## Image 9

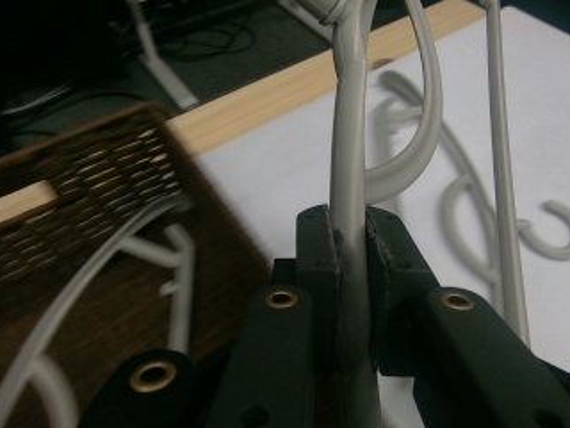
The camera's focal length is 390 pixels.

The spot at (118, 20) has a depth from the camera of 156.5 cm.
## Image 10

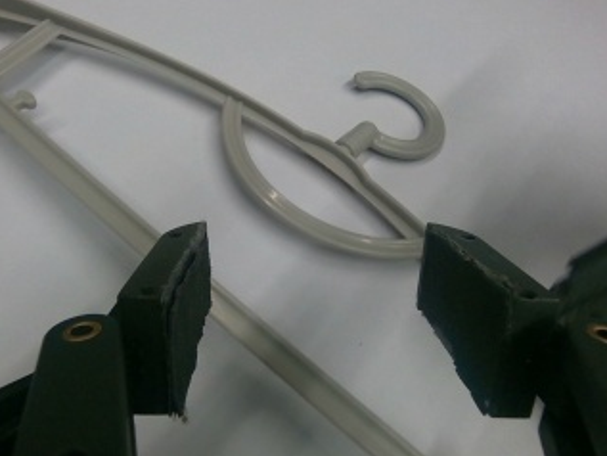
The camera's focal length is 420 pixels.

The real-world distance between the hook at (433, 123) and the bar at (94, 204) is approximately 18.8 cm.
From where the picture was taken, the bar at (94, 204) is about 17.2 cm away.
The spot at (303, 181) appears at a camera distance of 20.6 cm.
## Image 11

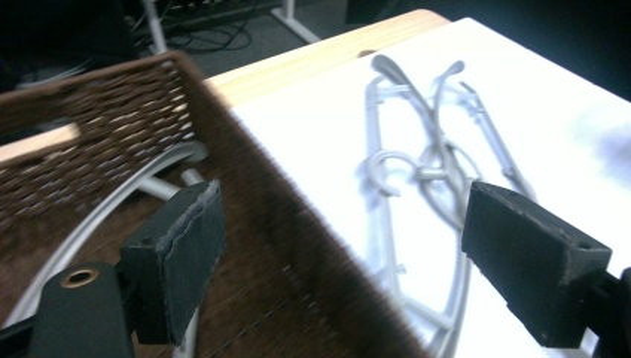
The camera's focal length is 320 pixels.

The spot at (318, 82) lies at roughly 45.3 cm from the camera.
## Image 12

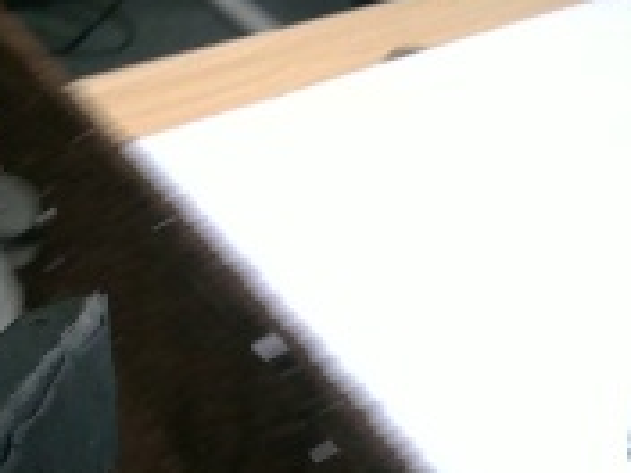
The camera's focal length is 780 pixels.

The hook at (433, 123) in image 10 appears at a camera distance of 24.8 cm.
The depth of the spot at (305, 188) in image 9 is 39.5 cm.
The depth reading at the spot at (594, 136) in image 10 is 27.8 cm.
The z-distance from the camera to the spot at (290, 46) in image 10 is 26.1 cm.
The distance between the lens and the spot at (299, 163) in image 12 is 44.2 cm.
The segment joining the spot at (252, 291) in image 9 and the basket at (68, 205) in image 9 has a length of 16.0 cm.
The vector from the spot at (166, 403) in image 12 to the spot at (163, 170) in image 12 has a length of 17.7 cm.
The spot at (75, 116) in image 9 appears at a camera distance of 149.7 cm.
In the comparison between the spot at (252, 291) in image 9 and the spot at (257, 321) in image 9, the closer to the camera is the spot at (257, 321) in image 9.
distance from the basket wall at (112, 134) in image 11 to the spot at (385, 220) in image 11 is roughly 26.3 cm
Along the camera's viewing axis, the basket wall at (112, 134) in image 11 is 27.3 cm out.
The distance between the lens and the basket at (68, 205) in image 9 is 31.6 cm.
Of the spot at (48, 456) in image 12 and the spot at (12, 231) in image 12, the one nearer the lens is the spot at (48, 456) in image 12.
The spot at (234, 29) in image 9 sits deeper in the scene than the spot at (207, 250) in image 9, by 148.8 cm.
